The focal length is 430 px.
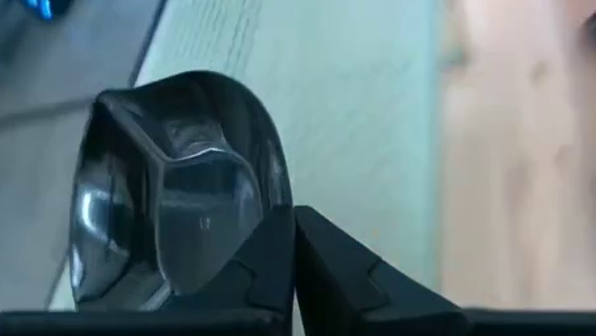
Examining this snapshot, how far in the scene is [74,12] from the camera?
3.027m

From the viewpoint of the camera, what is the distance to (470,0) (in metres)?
0.418

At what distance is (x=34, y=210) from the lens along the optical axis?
208.7cm

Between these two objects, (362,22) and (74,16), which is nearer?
(362,22)

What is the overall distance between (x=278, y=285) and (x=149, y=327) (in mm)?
34

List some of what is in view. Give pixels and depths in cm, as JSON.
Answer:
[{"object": "glossy black roundish mini plate", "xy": [177, 181], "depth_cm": 14.3}]

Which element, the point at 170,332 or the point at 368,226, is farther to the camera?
the point at 368,226

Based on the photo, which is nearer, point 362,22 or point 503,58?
point 503,58

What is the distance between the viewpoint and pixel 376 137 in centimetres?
39.5

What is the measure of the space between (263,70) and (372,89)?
14.6 cm

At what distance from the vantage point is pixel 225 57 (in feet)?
1.801

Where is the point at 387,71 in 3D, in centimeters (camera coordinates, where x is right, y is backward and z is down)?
(8.6, -42.3, -9.5)

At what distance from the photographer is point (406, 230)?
34.5 cm

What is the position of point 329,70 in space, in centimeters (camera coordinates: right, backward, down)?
(3.3, -45.7, -10.5)

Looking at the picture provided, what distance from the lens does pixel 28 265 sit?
1910mm

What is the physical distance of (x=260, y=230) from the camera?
89 millimetres

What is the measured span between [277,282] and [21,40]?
4083mm

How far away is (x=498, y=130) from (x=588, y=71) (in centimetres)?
7.7
